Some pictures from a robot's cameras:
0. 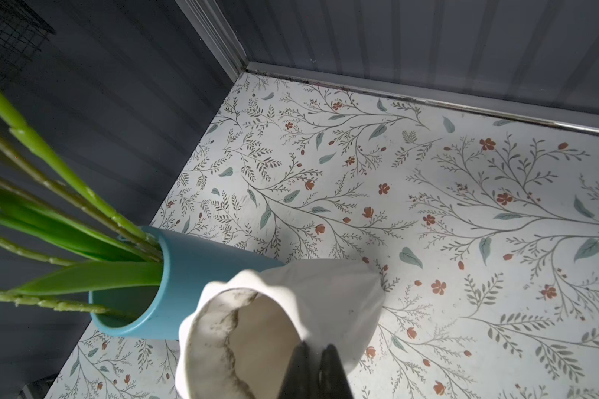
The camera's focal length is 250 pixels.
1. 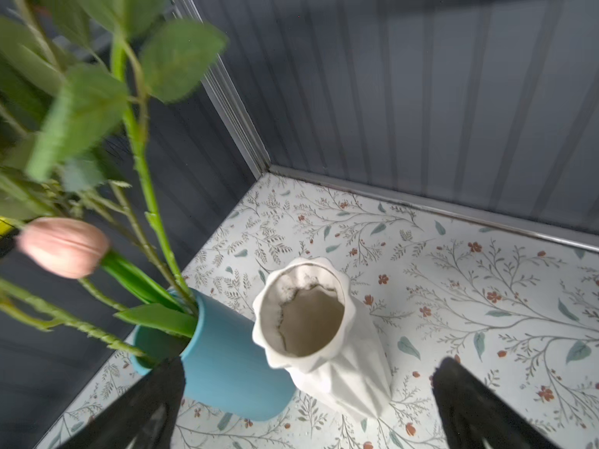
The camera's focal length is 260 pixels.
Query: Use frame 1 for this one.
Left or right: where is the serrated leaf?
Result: Left.
